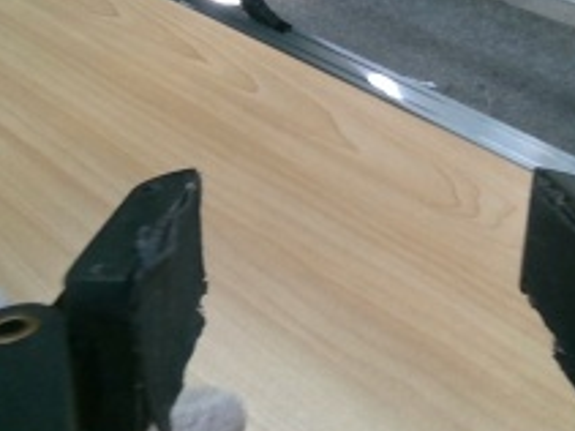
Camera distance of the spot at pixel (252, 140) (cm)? 37.6
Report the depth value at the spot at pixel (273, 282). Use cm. 31.8
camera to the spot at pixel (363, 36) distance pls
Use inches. 54.5
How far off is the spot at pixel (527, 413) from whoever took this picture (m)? 0.272
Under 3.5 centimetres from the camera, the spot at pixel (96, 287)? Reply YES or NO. NO
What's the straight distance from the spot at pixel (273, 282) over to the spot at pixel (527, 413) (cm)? 13.7
